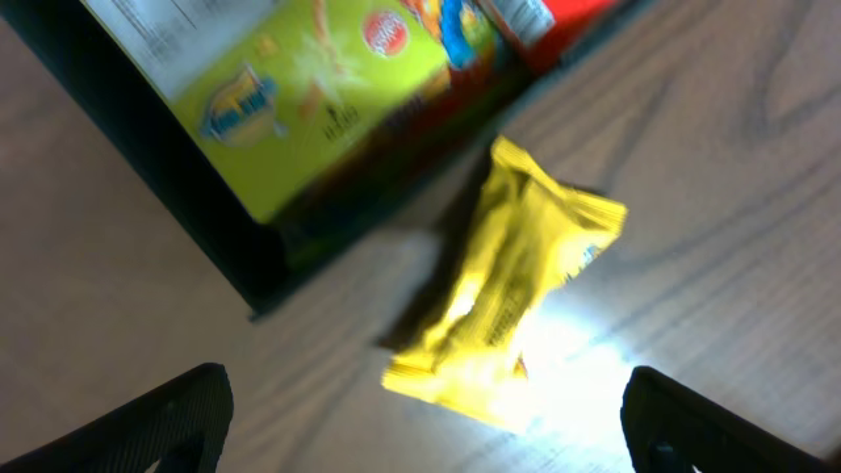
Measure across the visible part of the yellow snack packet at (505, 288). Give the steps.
Physical span ≈ 11.2 cm
Edge pixels: (440, 404), (564, 184)
Apparent span = √((564 - 440)² + (404 - 184)²) = 253 px
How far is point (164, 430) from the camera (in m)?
0.07
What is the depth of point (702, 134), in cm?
20.2
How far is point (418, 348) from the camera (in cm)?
18.2
